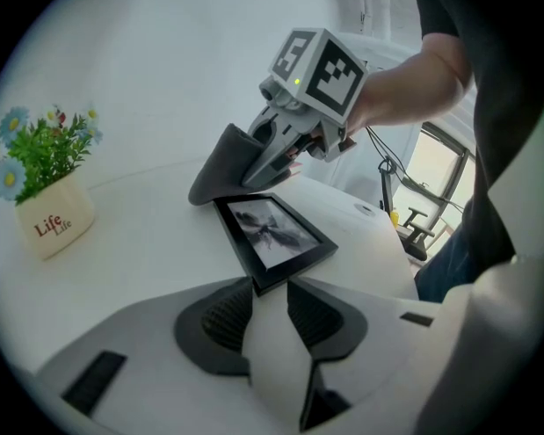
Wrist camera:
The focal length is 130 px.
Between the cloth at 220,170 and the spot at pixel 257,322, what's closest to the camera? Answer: The spot at pixel 257,322
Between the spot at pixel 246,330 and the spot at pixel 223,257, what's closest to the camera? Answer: The spot at pixel 246,330
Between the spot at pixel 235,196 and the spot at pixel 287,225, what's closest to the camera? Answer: The spot at pixel 287,225
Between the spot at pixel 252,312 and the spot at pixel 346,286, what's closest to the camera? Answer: The spot at pixel 252,312
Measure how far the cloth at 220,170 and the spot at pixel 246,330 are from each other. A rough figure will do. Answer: Around 164 mm
